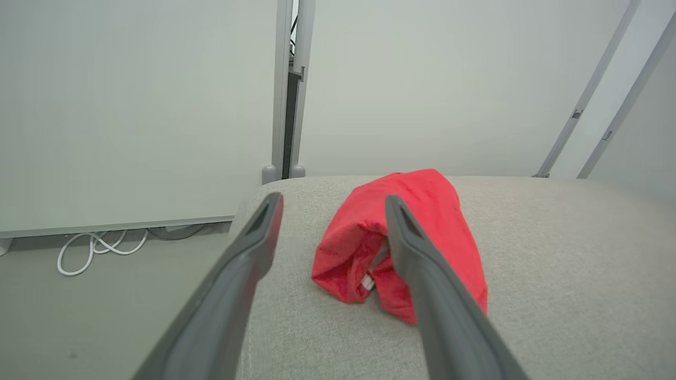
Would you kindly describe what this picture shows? A crumpled red cloth item lies on a light grey surface in front of two gripper fingers, with pale panels behind it and a white cable on the floor to the left.
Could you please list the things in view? Red cloth item, gripper fingers, light grey surface, pale panels, white cable, floor
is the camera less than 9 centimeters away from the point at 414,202 no
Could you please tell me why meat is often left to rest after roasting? Resting helps the meat hold on to its juices when it is carved.
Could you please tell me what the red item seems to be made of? Fabric
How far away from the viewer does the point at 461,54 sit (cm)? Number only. 69.6
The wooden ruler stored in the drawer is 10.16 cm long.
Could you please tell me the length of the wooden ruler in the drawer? 10.16 cm
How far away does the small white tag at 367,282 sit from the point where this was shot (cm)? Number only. 23.8
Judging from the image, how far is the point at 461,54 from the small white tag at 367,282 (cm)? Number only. 72.1
